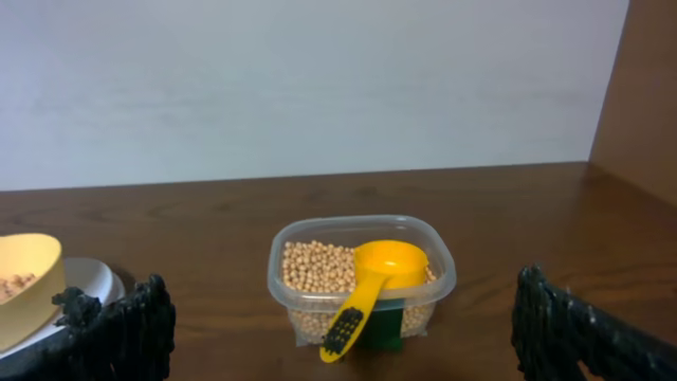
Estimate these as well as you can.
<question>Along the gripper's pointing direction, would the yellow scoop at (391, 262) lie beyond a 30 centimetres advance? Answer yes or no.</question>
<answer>No.</answer>
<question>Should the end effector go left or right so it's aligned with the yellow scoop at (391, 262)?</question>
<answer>Right.</answer>
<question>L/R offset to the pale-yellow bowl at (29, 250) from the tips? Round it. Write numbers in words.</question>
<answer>Twenty-nine centimetres to the left.</answer>
